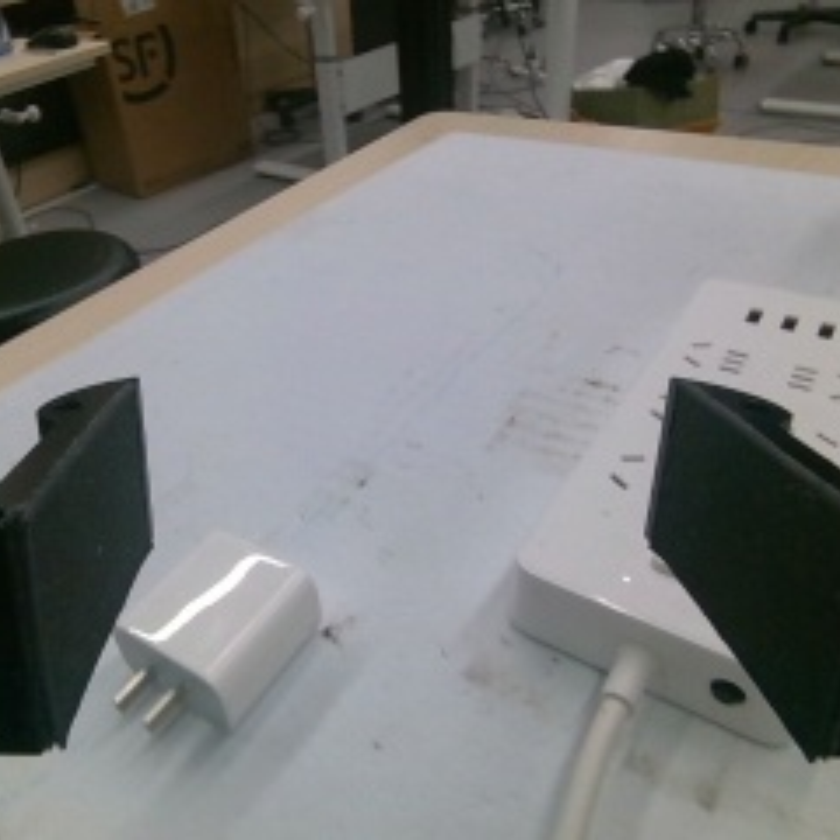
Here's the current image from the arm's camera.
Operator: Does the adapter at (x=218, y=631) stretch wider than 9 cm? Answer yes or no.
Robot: No
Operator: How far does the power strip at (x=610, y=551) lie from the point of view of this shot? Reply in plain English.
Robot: Looks like 23.4 cm.
